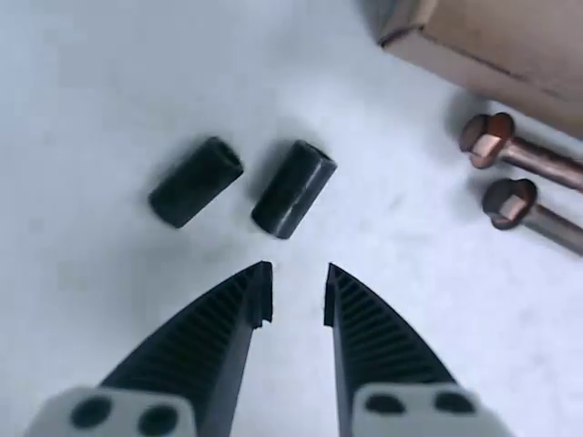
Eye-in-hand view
3D dist point 192,404 to point 331,336 (mm) = 117
3D dist point 502,381 to point 291,386 (mm) = 97
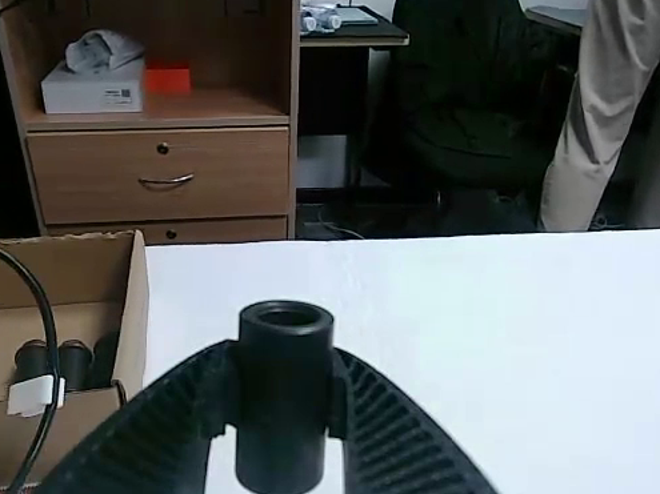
3D dist point 168,318 to point 170,1 (mm) = 887
3D dist point 158,89 to point 634,104 (mm) = 917
